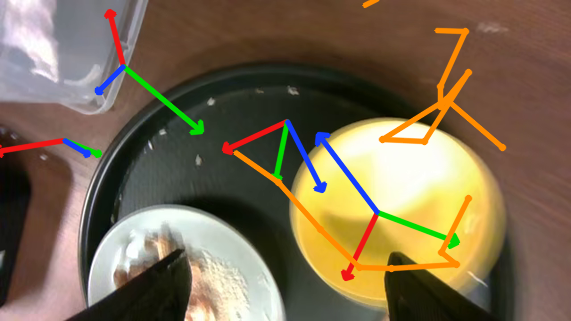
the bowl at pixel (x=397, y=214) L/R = right
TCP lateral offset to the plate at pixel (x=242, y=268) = left by 36 millimeters
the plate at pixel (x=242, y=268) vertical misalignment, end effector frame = down by 120 millimeters
